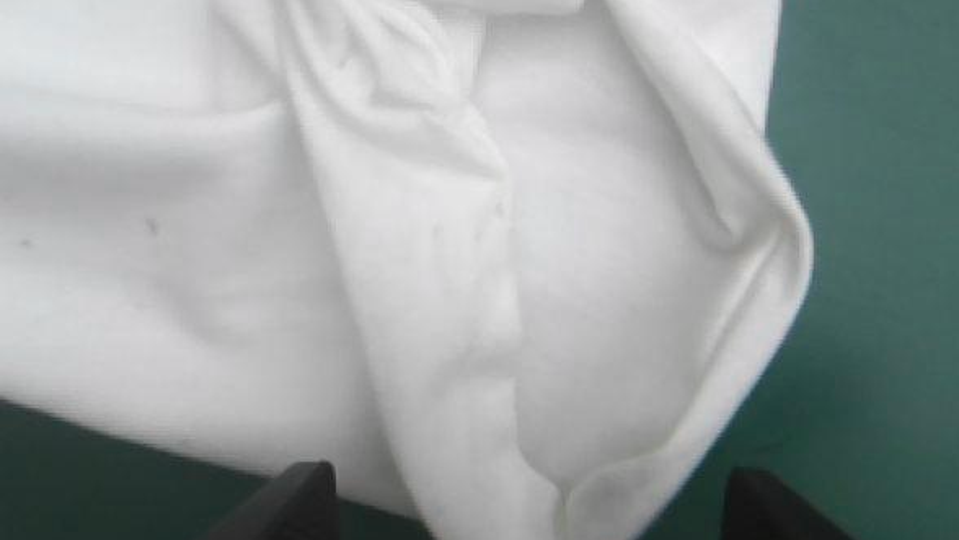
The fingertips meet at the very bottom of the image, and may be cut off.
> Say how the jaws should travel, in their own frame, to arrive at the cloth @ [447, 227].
left by 0.013m / up by 0.040m / forward by 0.024m
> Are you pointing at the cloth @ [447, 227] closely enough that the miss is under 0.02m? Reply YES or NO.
NO
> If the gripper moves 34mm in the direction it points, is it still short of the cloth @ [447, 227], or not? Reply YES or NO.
NO
